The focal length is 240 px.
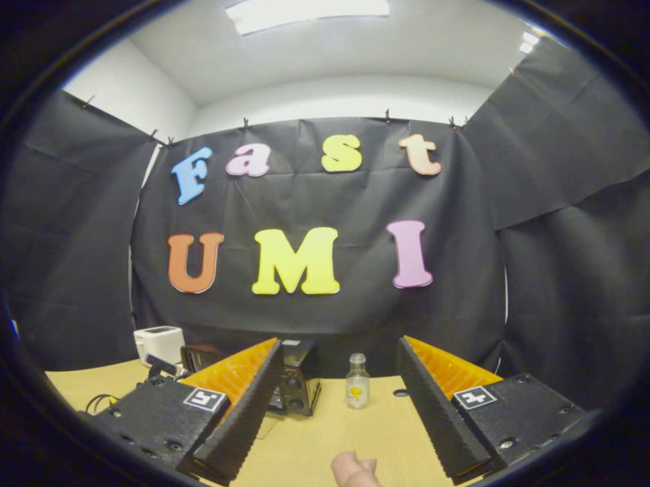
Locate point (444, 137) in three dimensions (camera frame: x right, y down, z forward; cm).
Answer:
(67.9, -70.9, 106.8)

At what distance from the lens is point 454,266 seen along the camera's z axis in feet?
2.860

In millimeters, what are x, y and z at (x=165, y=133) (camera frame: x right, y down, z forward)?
(-1127, -882, 1137)

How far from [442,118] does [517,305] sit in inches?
52.57

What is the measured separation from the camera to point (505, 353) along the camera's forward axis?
0.671 m

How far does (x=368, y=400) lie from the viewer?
0.475 metres

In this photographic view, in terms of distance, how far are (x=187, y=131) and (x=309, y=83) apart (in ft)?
3.743

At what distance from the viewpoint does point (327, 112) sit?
4.172 feet

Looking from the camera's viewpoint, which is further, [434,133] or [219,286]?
[434,133]

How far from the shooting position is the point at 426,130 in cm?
109.5

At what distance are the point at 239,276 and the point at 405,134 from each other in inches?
46.66

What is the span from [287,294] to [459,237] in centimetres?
79.7

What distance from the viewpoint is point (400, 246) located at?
0.914m

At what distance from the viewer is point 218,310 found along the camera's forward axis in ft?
2.869

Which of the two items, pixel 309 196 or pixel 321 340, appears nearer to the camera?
pixel 321 340

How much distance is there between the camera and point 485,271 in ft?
2.715

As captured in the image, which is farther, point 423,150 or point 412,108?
point 412,108
